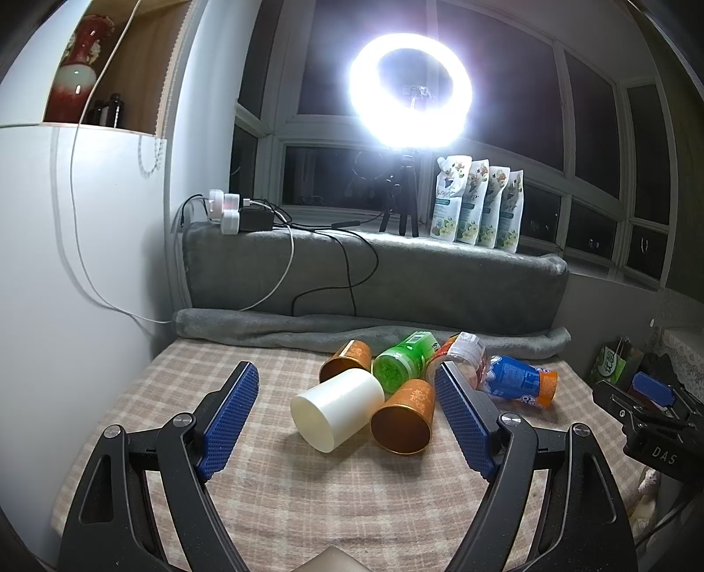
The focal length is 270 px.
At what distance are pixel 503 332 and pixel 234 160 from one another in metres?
1.065

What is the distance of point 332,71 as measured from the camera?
3.138 ft

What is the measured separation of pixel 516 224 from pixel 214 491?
31.94 inches

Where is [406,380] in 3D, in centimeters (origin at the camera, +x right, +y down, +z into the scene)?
(8.1, 12.1, 35.6)

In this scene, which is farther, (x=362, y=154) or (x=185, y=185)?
(x=362, y=154)

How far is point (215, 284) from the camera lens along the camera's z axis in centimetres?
49.2

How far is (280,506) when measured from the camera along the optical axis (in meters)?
0.196

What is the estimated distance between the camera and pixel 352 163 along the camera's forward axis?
1.159m

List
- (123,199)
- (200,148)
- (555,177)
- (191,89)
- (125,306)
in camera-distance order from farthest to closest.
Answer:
(555,177) → (200,148) → (191,89) → (125,306) → (123,199)

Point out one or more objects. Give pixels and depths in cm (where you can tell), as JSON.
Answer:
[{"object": "bright ring light", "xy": [411, 90]}, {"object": "white plastic cup", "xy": [336, 409], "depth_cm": 26.2}]

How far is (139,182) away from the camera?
1.139ft

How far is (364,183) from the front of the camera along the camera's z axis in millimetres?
1199

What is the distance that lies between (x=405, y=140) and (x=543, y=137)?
1265mm

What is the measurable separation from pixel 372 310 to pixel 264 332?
7.98 inches

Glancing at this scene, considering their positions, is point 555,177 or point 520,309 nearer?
point 520,309

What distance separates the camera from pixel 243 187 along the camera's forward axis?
105.1 centimetres

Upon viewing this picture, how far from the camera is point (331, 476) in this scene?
241mm

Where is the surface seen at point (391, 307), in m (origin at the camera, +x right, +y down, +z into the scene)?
(0.082, 0.026, 0.502)
